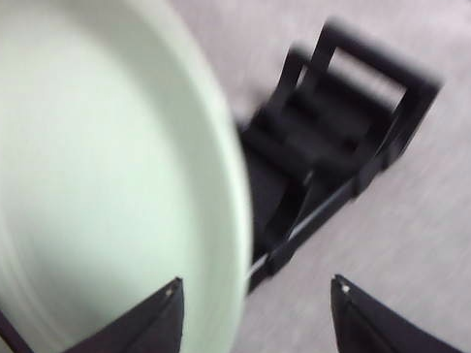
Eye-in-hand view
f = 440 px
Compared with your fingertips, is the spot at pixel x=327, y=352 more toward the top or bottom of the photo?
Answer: Bottom.
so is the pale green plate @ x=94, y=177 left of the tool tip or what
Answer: Yes.
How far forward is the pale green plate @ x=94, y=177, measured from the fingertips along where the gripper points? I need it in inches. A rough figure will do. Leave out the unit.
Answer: 3
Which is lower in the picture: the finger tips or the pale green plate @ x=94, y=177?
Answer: The finger tips.
